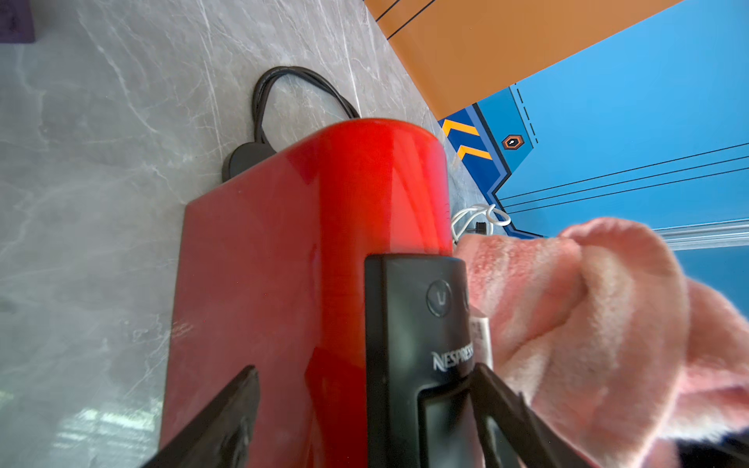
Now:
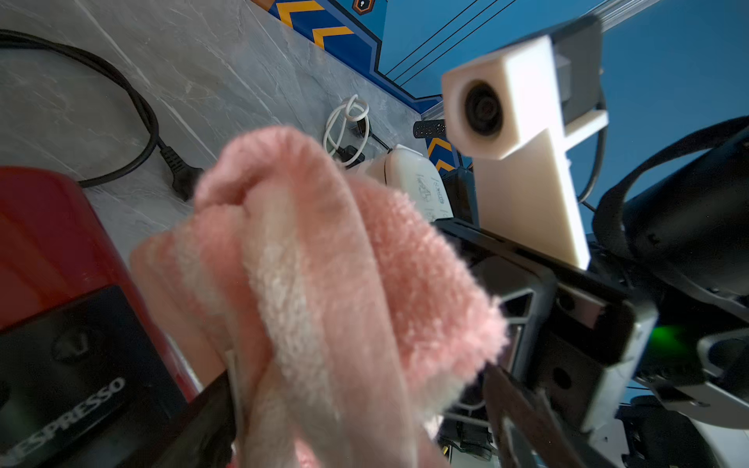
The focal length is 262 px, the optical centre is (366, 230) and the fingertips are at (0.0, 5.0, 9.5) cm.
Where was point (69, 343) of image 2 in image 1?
[438, 295]
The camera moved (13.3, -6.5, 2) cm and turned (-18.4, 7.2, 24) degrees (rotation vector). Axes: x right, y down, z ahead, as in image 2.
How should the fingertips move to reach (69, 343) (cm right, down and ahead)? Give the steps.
Match in image 1: (438, 295)
Lens distortion: small
Corrected for the turn = (438, 295) rotated by (18.4, -7.2, -24) degrees = (406, 184)
Shift in x = 406 - 69 = 337 px
Pixels from centre = 406 - 366 = 40 px
Depth = (focal length * move right - pixels from centre * move ahead) / shift = (262 * 13.3 - 40 * 2) / 337 = (3484.6 - 80) / 337 = 3404.6 / 337 = 10.1 cm
Right of the camera ~ -11.5 cm
Down from the camera ~ 4.1 cm
Offset = (right, down, depth) - fingertips = (-11.5, 4.1, 10.1) - (0.0, 5.0, 9.5) = (-11.5, -0.9, 0.6) cm
Between the fingers? no
